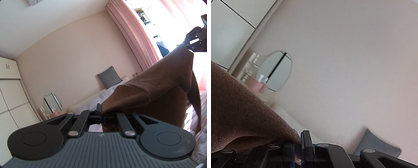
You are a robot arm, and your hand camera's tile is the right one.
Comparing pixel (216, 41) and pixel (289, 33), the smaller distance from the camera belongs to pixel (216, 41).
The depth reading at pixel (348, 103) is 1.99 m.
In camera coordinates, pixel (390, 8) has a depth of 2.09 m.
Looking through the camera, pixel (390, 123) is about 1.83 m away.
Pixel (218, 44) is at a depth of 2.07 m.
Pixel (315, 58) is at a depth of 2.19 m.
